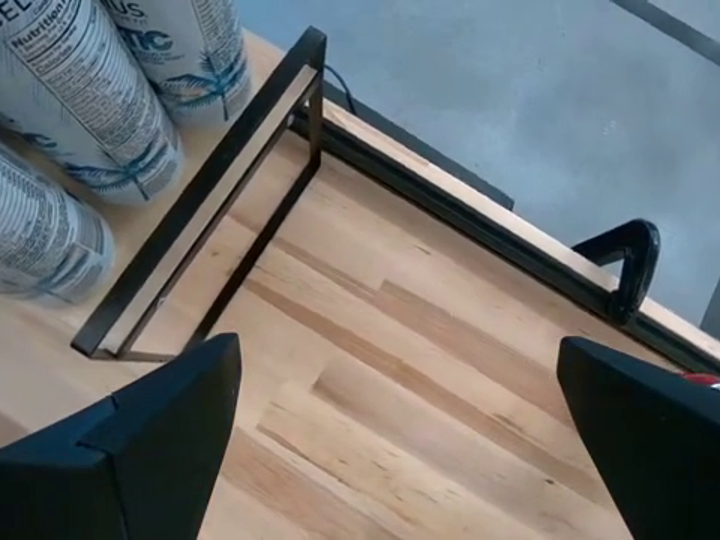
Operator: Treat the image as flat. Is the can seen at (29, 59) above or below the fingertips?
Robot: Above.
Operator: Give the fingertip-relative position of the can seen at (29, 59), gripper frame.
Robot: Left: 4.4in, up: 2.5in, forward: 2.4in.
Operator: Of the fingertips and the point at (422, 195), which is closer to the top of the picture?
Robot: The point at (422, 195).
